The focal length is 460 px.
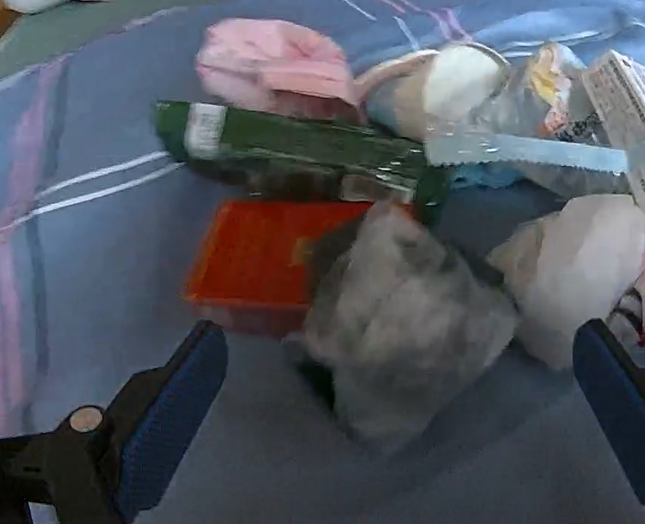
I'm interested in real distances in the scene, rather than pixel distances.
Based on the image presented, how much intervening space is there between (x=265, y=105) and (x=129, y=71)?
0.763 feet

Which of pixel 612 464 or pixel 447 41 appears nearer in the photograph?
pixel 612 464

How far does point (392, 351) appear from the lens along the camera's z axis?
123 mm

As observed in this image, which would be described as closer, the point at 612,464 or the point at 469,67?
the point at 612,464

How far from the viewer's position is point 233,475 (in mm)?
154

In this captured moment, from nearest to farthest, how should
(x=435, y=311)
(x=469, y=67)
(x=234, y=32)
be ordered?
(x=435, y=311) → (x=469, y=67) → (x=234, y=32)

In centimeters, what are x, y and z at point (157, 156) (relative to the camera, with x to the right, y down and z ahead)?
(-10.4, -6.2, 27.1)

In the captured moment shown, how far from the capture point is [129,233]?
23.4 centimetres

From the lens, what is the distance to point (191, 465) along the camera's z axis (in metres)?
0.158

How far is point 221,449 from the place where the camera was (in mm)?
161

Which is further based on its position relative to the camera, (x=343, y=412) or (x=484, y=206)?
(x=484, y=206)

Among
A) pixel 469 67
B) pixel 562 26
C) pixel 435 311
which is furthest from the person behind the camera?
pixel 562 26

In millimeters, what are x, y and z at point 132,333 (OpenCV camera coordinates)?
(-86, 34, 196)

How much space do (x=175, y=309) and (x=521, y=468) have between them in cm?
15.5

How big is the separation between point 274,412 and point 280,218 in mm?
81

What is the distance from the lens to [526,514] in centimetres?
13.0

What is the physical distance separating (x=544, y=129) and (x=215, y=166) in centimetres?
15.3

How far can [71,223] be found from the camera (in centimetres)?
24.5

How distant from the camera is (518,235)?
5.71 inches

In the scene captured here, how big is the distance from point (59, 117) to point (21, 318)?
0.649ft

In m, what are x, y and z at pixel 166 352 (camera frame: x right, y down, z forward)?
(-0.067, 0.040, 0.189)

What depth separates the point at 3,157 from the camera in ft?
1.008

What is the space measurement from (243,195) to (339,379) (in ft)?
0.447
